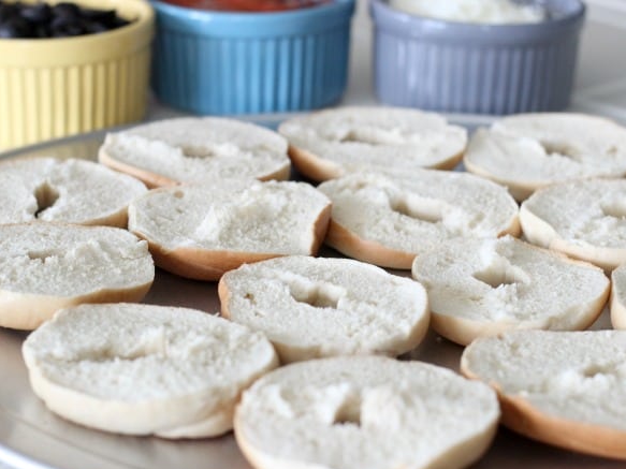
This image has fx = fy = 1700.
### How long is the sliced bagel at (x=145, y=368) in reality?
0.068 metres

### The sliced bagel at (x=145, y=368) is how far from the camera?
0.460 metres

